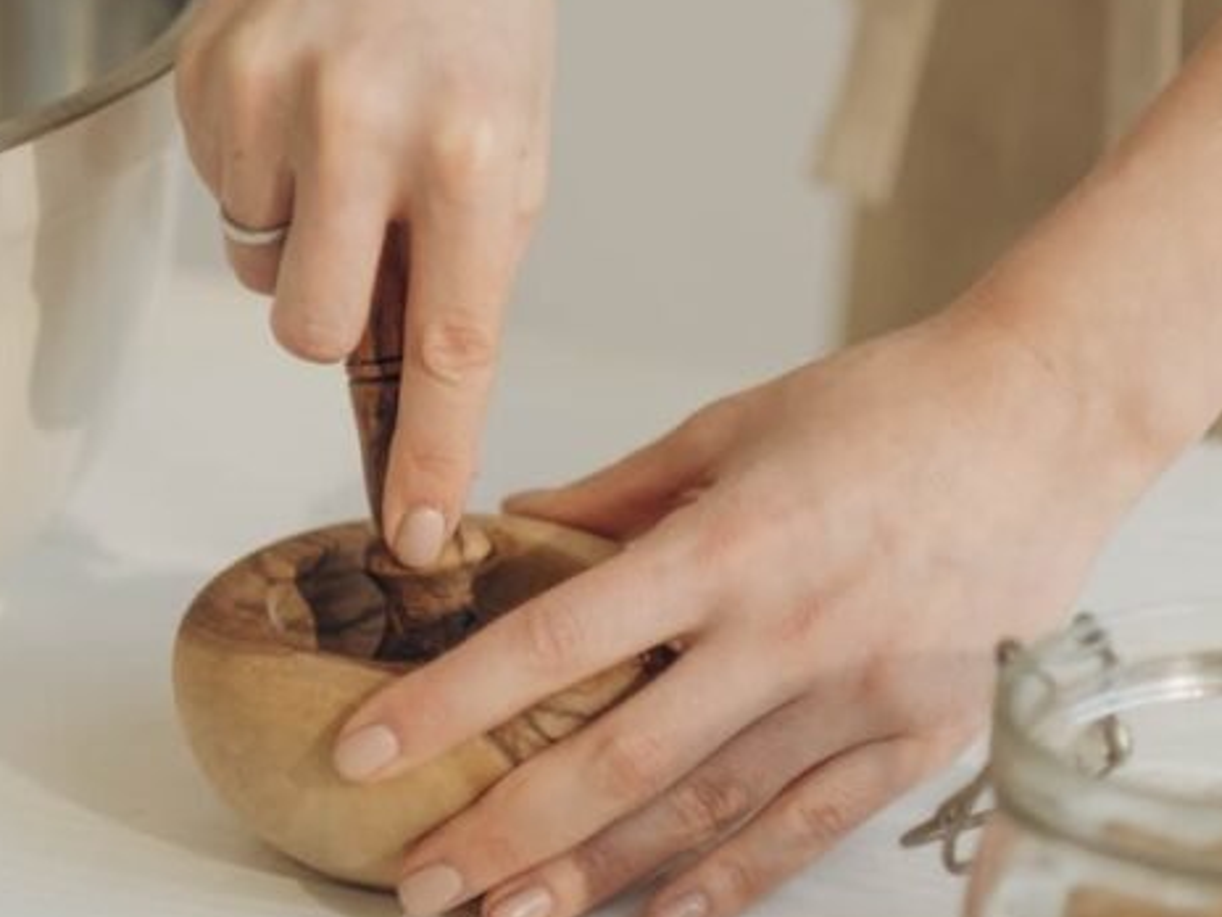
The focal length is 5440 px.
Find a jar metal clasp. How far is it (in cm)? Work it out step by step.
Position in the image: (986, 783)
Opposite edges: (941, 849), (1110, 636)
Size in pixels = sqrt((1110 - 941)**2 + (849 - 636)**2) = 272 px
Real size ~ 5.5 cm
Depth = focal length * real size / size in pixels = 5440 * 5.5 / 272 = 110.0 cm
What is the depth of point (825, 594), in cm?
113.2
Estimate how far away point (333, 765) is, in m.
1.118
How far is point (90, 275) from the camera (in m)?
1.255
